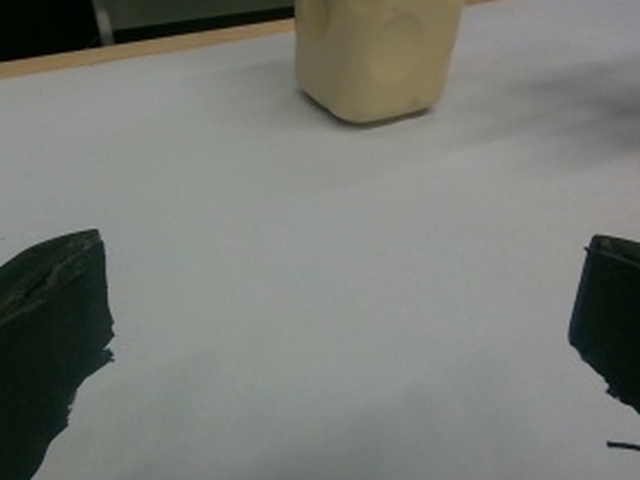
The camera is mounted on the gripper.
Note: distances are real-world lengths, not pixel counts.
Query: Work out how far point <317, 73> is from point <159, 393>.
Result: 218 millimetres
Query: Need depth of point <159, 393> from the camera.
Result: 159 millimetres
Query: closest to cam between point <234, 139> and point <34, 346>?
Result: Point <34, 346>
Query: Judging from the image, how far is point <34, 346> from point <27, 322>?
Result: 4 millimetres
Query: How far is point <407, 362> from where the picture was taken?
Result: 174 millimetres
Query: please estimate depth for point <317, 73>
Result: 301 millimetres
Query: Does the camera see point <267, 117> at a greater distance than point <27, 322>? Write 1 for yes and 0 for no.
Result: 1
